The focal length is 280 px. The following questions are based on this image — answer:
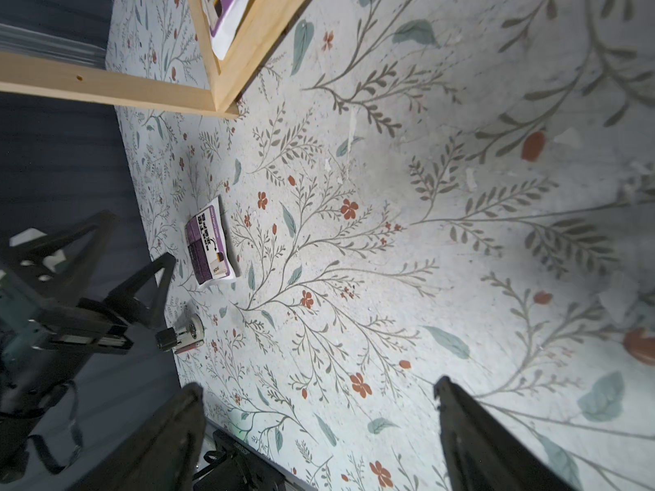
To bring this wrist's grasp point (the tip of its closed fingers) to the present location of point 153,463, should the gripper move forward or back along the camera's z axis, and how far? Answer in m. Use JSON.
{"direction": "back", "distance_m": 0.028}

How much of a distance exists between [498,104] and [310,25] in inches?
5.46

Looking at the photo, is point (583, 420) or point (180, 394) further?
point (583, 420)

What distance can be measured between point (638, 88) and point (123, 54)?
68.9 centimetres

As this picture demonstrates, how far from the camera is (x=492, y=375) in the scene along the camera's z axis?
0.144m

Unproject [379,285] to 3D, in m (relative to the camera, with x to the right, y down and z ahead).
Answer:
(0.034, 0.025, 0.183)

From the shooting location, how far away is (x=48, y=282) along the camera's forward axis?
0.205 m

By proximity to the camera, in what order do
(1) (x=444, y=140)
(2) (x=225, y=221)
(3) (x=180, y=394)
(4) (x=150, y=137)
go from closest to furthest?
(3) (x=180, y=394) → (1) (x=444, y=140) → (2) (x=225, y=221) → (4) (x=150, y=137)

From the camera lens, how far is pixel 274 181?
244 mm

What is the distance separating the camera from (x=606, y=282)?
10.9 cm

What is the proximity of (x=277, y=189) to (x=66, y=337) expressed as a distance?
211 millimetres

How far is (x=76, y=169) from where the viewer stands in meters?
0.560

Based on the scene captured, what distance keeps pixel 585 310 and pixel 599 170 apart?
0.172 ft

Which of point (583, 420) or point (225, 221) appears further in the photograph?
point (225, 221)

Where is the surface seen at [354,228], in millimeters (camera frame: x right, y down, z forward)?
(18, -11, 191)

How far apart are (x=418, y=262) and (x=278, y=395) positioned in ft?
0.744

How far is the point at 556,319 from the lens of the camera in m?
0.122

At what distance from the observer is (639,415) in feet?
0.357

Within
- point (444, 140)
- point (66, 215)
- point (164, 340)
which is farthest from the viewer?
point (66, 215)

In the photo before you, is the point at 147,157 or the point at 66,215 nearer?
the point at 147,157

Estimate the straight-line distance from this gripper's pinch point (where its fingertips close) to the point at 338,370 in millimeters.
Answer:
137

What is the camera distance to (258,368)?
0.322 metres

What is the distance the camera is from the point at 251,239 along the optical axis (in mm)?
288

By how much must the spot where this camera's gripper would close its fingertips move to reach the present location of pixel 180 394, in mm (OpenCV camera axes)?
(-45, -6, -10)

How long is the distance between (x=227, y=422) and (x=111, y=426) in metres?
0.297

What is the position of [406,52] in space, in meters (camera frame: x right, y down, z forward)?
(0.043, -0.098, 0.148)

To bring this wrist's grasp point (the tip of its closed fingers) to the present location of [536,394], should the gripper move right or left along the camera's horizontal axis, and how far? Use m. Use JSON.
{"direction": "right", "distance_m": 0.099}
